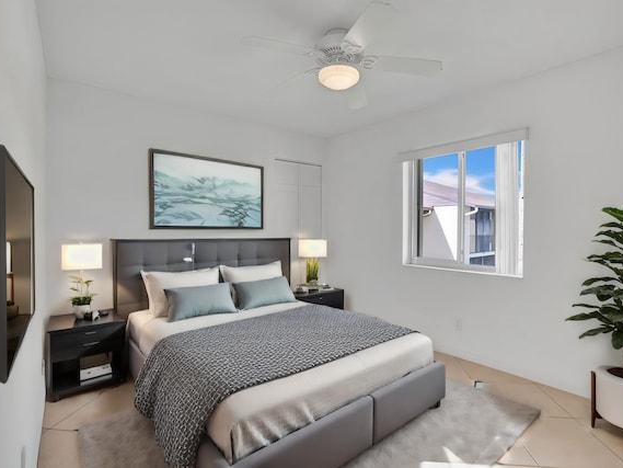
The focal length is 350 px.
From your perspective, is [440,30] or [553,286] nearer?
[440,30]

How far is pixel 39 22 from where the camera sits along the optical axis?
230 centimetres

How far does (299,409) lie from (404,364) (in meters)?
0.90

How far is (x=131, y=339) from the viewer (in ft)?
10.4

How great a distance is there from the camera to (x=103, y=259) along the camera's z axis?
3.35 m

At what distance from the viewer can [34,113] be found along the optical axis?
2186 mm

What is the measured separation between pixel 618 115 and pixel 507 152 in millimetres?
883

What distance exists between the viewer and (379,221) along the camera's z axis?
436 cm

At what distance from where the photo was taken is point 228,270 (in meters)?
3.73

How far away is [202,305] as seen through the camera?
10.2 feet

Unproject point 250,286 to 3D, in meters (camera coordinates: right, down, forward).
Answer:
(-0.61, 0.53, 3.52)

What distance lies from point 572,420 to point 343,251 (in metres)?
2.99

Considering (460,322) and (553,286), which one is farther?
(460,322)

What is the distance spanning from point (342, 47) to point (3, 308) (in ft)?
7.04

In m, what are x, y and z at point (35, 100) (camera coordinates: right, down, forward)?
(-1.73, -0.84, 2.25)

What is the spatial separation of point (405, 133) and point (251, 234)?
7.26ft

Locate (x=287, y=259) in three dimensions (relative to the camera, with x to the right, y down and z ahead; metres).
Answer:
(-0.31, 0.33, 4.55)

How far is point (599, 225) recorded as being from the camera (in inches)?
104

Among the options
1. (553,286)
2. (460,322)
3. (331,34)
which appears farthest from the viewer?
(460,322)

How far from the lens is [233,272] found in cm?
372

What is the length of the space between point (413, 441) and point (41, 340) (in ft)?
8.93

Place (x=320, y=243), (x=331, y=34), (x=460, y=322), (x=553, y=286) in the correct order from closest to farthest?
(x=331, y=34)
(x=553, y=286)
(x=460, y=322)
(x=320, y=243)

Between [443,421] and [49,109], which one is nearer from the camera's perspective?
[443,421]
